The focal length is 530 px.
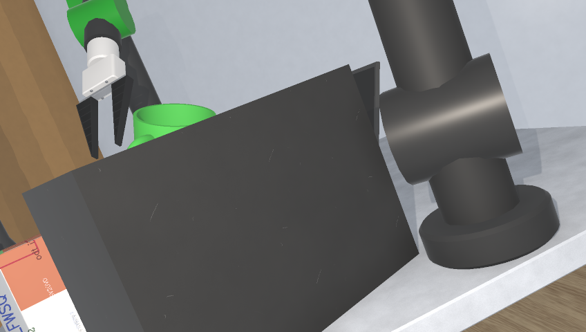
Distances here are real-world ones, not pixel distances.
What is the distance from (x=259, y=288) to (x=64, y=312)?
276 millimetres

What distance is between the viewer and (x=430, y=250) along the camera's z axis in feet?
1.724

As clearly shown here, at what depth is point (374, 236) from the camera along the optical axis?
21.39 inches

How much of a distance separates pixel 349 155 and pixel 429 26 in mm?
145

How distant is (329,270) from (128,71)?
2.480 ft

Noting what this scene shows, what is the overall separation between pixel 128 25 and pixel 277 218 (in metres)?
0.672

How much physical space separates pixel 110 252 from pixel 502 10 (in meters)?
2.533

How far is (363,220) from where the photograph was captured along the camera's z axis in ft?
1.764

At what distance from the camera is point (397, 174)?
0.995 m

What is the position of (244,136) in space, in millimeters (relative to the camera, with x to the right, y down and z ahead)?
(-42, -26, 466)

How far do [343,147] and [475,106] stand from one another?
0.132m

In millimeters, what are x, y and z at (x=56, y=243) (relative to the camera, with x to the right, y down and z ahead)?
(-225, 73, 503)

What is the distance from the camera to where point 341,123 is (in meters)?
0.536

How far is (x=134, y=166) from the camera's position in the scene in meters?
0.404

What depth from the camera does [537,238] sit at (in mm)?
478

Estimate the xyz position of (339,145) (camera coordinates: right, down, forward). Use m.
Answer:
(0.047, -0.020, 0.531)

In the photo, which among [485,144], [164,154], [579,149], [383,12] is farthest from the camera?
[579,149]

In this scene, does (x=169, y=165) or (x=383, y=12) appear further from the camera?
(x=383, y=12)

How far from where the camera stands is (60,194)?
1.390 feet

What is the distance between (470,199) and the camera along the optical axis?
1.639 feet

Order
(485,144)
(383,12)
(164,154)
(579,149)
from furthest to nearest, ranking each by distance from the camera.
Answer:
1. (579,149)
2. (383,12)
3. (485,144)
4. (164,154)

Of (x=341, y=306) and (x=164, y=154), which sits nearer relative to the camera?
(x=164, y=154)

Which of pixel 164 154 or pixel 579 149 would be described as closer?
pixel 164 154
